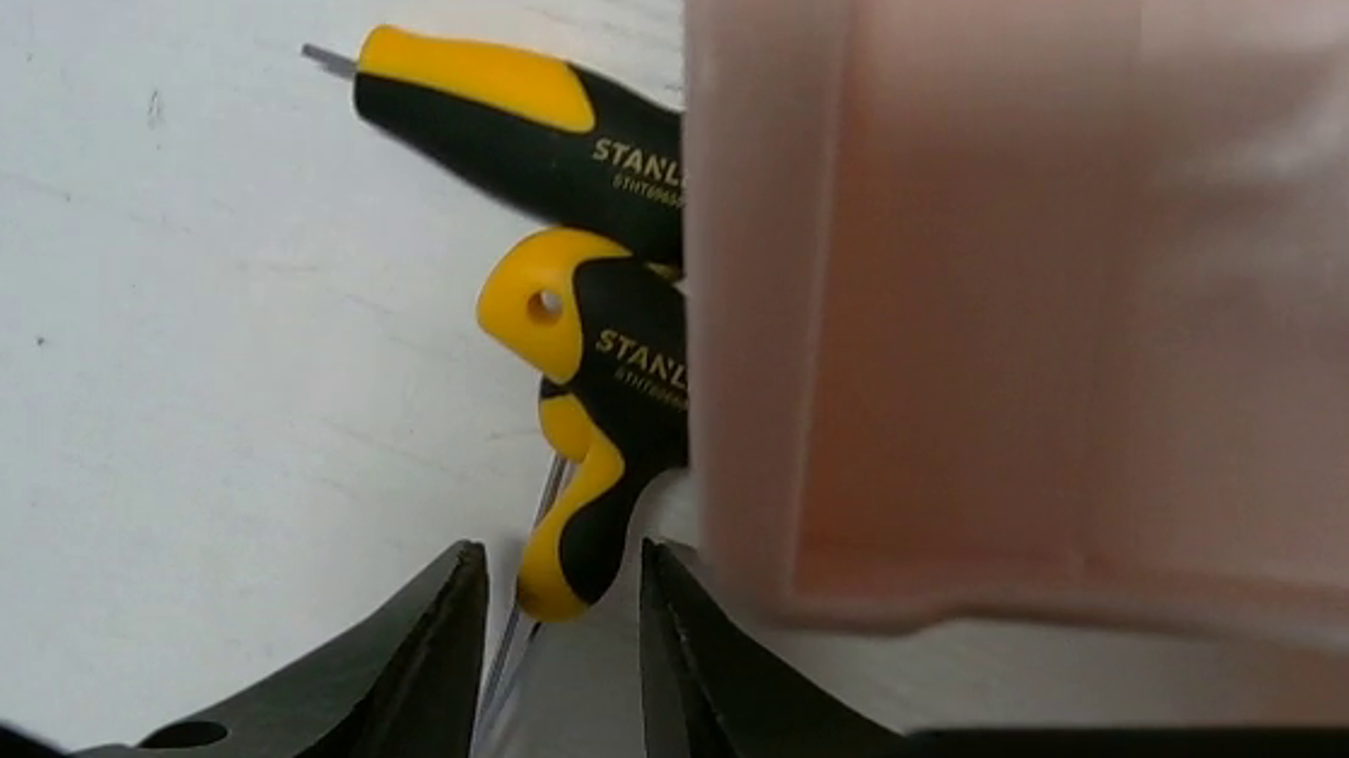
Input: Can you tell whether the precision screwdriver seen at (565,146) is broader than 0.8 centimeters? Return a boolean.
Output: True
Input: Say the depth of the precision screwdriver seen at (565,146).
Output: 12.9 centimeters from the camera.
